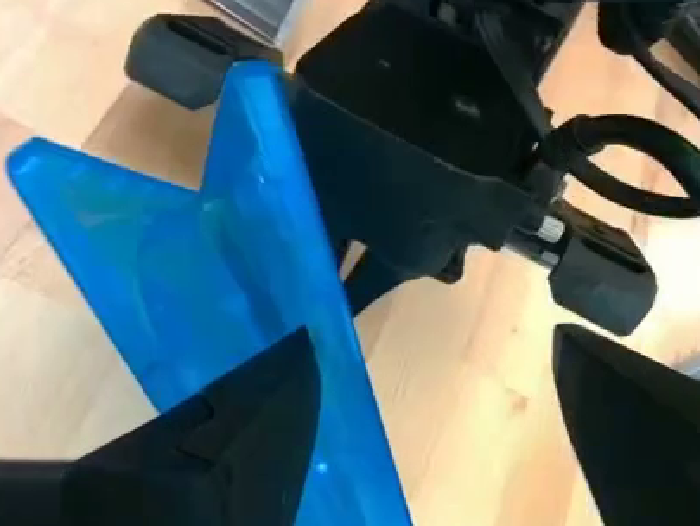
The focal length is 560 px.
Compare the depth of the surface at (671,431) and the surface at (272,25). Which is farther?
surface at (272,25)
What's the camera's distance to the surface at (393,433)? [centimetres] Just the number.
25
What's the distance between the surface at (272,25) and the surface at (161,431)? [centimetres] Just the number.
22
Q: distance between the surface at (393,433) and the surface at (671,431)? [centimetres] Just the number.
19
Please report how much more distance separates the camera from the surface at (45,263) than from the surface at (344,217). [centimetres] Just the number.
4
